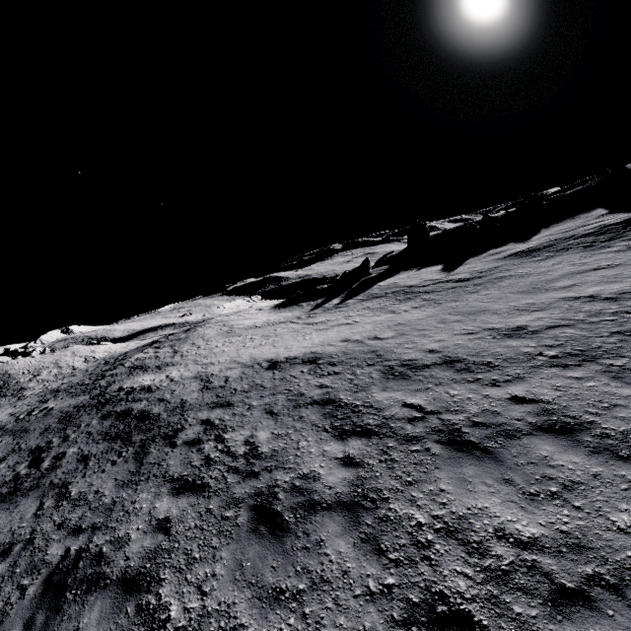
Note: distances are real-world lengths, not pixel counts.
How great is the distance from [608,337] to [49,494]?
16.1 meters

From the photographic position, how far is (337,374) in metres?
11.7

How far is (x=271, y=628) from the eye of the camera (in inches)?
168

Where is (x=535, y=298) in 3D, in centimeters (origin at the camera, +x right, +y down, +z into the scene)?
(962, -75, 1377)

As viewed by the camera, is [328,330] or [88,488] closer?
[88,488]

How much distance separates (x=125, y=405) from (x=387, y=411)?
39.5 feet

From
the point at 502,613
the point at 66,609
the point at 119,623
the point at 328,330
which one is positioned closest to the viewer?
the point at 502,613

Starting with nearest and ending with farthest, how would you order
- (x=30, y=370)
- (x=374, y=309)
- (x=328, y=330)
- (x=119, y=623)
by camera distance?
(x=119, y=623) < (x=328, y=330) < (x=374, y=309) < (x=30, y=370)

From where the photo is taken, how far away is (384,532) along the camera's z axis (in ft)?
16.6

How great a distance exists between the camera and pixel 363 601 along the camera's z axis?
4238mm

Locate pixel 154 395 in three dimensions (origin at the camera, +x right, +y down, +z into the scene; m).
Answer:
(-7.42, 3.70, 14.52)

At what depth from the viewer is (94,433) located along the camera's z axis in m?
12.1

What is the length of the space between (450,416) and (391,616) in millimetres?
4235

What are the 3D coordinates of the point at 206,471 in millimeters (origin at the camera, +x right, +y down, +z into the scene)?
(-2765, 3966, 8008)

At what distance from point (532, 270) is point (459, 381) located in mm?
13956

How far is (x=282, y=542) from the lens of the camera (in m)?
5.46

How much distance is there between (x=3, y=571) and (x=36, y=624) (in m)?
2.31

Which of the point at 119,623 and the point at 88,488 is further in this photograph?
the point at 88,488

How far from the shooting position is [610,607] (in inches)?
134

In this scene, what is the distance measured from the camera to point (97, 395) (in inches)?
663

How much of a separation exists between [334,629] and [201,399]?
9.88 meters

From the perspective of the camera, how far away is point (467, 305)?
16.1m
